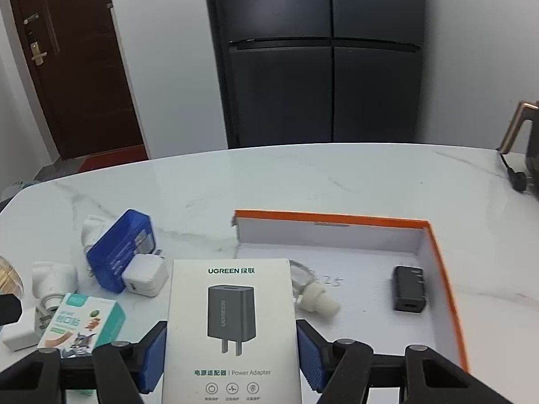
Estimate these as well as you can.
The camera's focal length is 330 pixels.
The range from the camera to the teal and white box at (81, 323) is 31 cm.
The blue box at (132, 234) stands 6 cm high.
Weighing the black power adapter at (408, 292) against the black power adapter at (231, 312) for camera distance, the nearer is the black power adapter at (231, 312).
